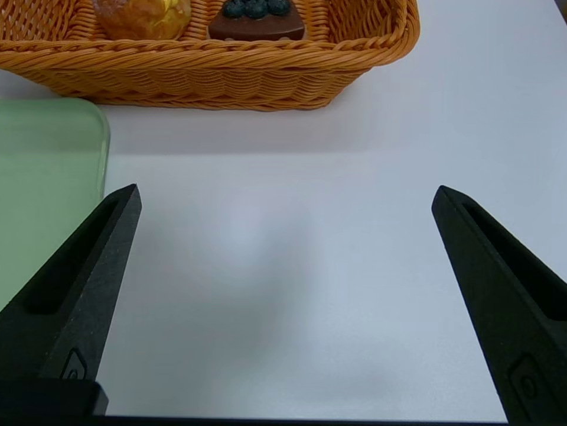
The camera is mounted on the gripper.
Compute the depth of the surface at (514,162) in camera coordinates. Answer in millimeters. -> 315 millimeters
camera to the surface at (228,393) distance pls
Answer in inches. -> 8.7 inches
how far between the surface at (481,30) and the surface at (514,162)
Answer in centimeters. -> 14.8 centimeters
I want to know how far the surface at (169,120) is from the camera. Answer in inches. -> 12.0 inches
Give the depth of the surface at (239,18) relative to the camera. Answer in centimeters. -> 26.7 centimeters
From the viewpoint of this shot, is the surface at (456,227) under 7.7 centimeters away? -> no
